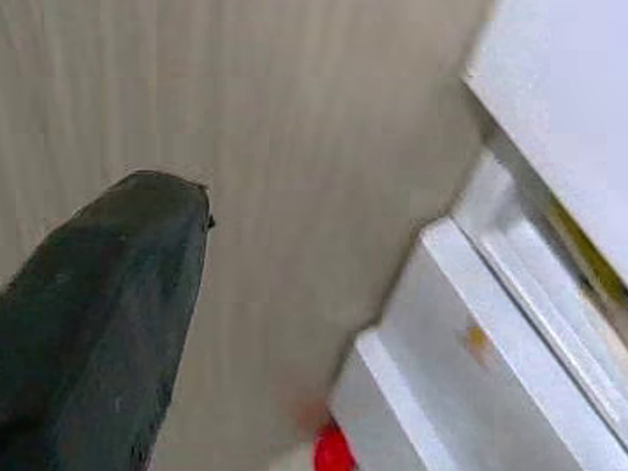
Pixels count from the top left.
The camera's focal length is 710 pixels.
[request] Which is at a greater distance from the camera, the spot at pixel [607, 459] or the spot at pixel [606, 164]?
(a) the spot at pixel [606, 164] (b) the spot at pixel [607, 459]
[reply] b
[request] Which is at a greater distance from the camera, the spot at pixel [556, 227] or the spot at pixel [120, 361]?
(a) the spot at pixel [120, 361] (b) the spot at pixel [556, 227]
[reply] b
[request] Which is at a greater distance from the camera, the spot at pixel [569, 296] or the spot at pixel [115, 340]?
(a) the spot at pixel [569, 296] (b) the spot at pixel [115, 340]
[reply] a
[request] Is it more than 0.21m from the camera to the spot at pixel [451, 282]?
(a) No (b) Yes
[reply] b
[request] how far is the spot at pixel [607, 459] from the spot at pixel [569, 296] in real life
(a) 0.17m (b) 0.09m
[reply] b
[request] Find the real distance, not the image one, between the spot at pixel [115, 340] and the spot at pixel [606, 164].
(a) 0.37m (b) 0.25m
[reply] b
